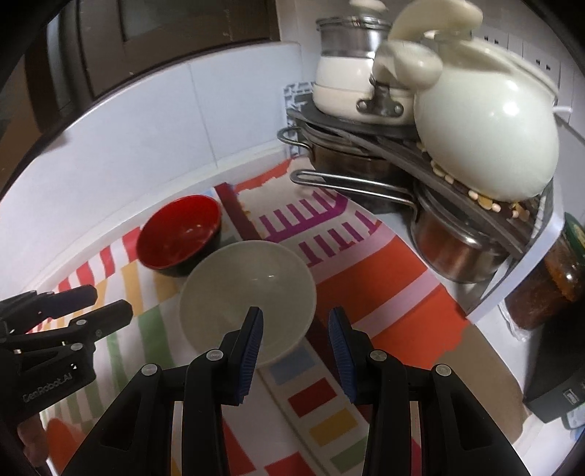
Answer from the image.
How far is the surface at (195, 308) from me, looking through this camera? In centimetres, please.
In this image, the depth of the surface at (195, 308) is roughly 20.3cm.

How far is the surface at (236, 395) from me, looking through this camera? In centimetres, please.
In this image, the depth of the surface at (236, 395) is roughly 6.3cm.

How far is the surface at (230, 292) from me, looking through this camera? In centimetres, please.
In this image, the depth of the surface at (230, 292) is roughly 23.3cm.

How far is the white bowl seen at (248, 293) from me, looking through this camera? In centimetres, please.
In this image, the depth of the white bowl seen at (248, 293) is roughly 23.5cm.

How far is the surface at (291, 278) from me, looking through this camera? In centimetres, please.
In this image, the depth of the surface at (291, 278) is roughly 21.5cm.

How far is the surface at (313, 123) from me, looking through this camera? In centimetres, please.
In this image, the depth of the surface at (313, 123) is roughly 26.9cm.

